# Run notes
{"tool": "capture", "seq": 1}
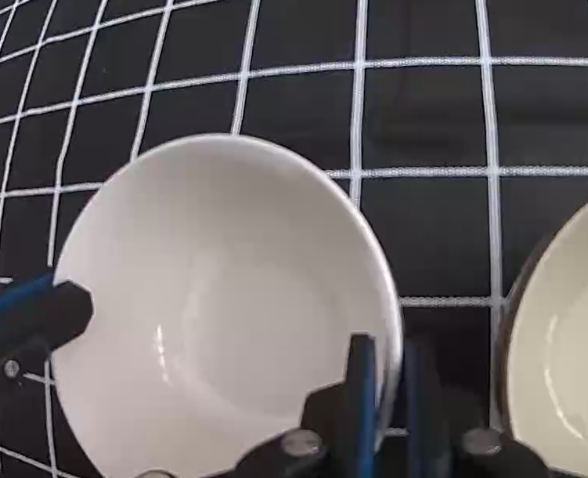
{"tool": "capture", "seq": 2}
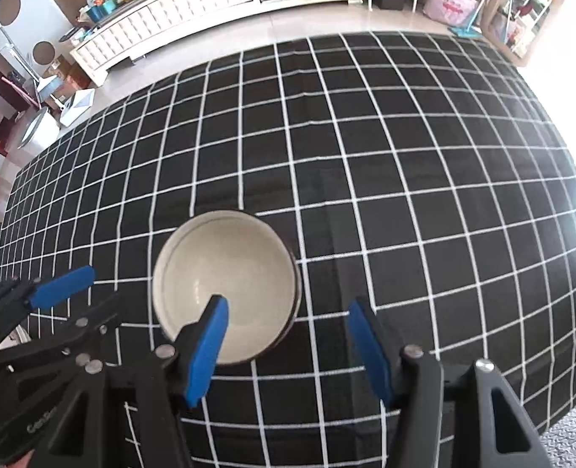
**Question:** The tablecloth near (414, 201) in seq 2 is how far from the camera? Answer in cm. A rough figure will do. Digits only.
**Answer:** 21

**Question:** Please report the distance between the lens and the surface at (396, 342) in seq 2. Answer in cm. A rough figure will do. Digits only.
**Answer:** 8

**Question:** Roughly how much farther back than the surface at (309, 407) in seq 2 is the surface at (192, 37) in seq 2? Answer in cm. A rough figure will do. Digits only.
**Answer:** 93

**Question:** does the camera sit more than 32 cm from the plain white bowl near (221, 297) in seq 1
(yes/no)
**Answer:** No

